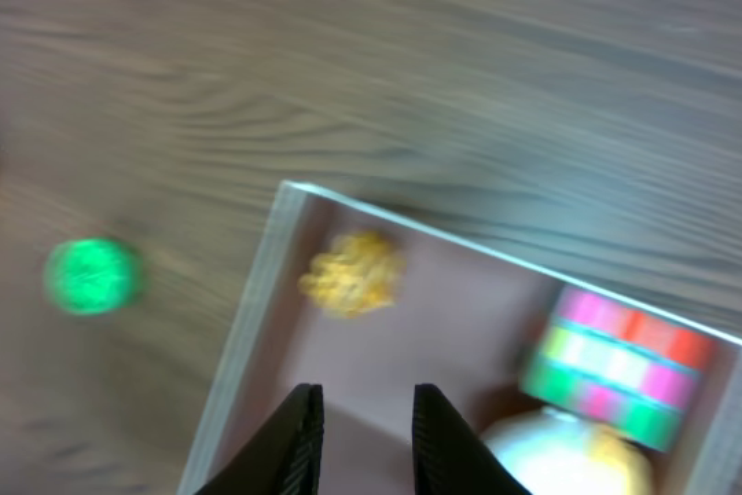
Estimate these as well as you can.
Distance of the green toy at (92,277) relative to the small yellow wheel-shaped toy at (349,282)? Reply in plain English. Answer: It's about 0.184m.
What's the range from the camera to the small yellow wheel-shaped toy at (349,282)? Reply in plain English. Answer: About 0.229m.
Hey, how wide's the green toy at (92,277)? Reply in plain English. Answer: My estimate is 0.049m.
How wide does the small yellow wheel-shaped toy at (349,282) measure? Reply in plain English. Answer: Best guess: 0.050m.
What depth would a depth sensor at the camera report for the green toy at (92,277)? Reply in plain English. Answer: That's 0.294m.
